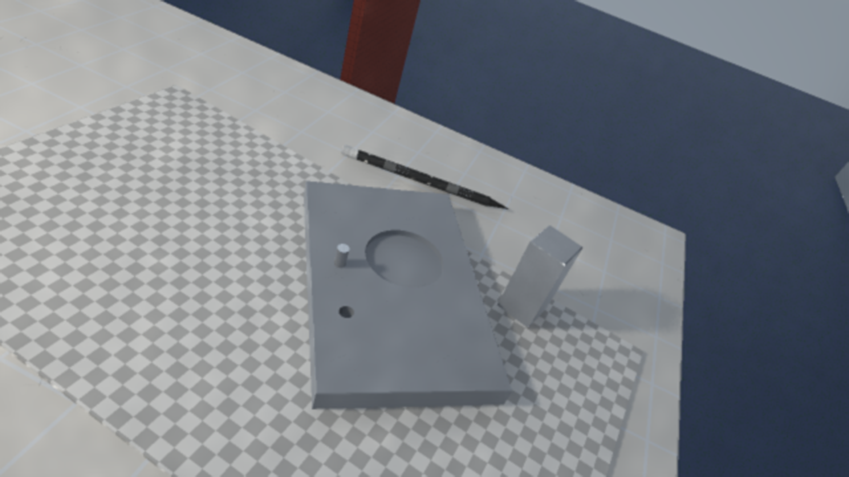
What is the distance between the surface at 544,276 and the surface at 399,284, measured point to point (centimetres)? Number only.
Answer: 9.1
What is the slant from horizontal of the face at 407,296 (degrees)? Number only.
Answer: 0
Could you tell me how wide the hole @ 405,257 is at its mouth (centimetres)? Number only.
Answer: 5.3
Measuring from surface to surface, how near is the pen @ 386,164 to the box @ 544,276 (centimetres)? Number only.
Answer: 8.9
